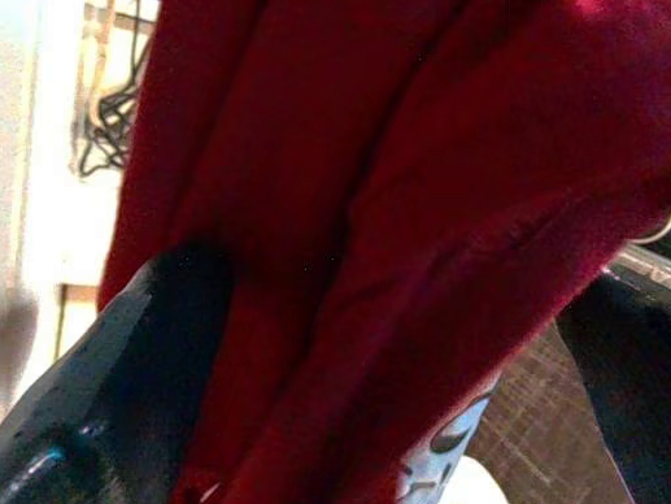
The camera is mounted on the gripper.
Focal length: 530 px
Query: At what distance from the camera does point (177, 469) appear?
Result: 76 mm
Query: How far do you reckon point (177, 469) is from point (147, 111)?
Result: 56 mm
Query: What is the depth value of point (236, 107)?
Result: 84 mm
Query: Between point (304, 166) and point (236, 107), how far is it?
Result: 14 mm
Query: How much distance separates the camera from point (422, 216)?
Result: 75 mm
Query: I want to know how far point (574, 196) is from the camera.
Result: 67 mm
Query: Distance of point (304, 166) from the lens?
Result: 86 mm
